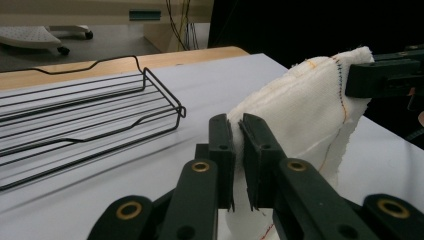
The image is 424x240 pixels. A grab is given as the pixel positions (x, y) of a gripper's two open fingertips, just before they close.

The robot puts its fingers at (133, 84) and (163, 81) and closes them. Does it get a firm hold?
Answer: No

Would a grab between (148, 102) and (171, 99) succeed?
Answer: Yes

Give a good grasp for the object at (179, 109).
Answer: [[155, 120], [190, 115]]

